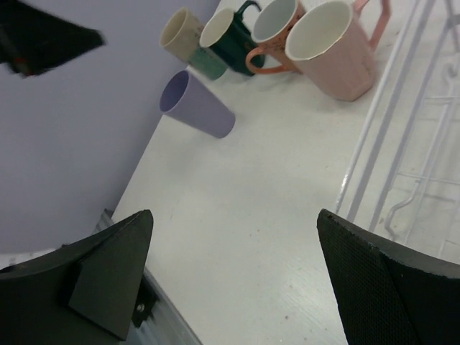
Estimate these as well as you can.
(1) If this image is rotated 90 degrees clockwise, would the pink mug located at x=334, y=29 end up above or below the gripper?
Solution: below
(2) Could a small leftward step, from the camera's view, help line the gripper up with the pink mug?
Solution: no
